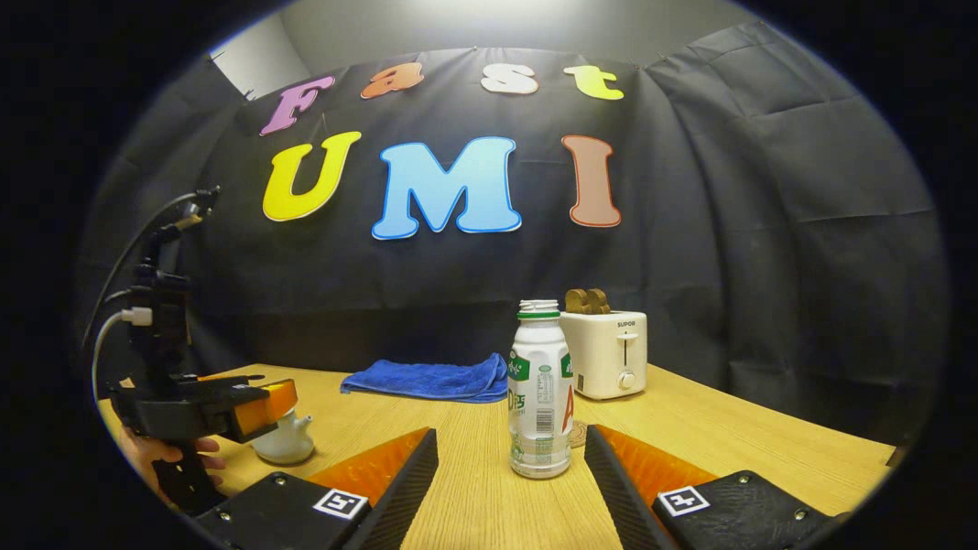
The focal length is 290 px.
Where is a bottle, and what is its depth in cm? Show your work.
Pixel: (540, 400)
Edges: (508, 389), (573, 389)
Size in pixels = 573 - 508 = 65 px
Actual size ≈ 5.7 cm
Distance from the camera = focal length · actual size / size in pixels = 290 · 5.7 / 65 = 25.4 cm
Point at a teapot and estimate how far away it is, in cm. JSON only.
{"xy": [283, 442], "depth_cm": 20.3}
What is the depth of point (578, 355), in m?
0.476
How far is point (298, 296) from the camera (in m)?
0.607
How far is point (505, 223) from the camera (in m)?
0.636
